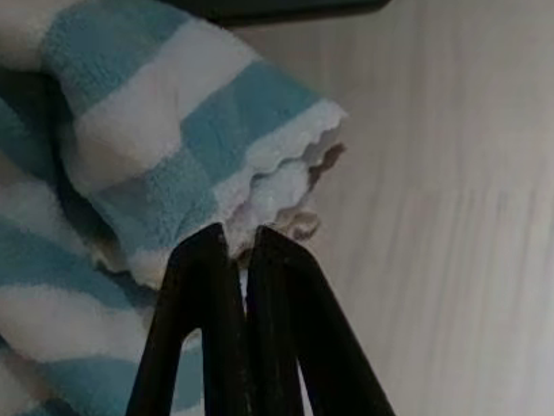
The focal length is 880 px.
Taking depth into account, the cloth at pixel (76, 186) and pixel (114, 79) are 0.051 metres apart.
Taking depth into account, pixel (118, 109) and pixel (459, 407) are 0.170 metres apart.
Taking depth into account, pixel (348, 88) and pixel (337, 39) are 0.037 metres apart.
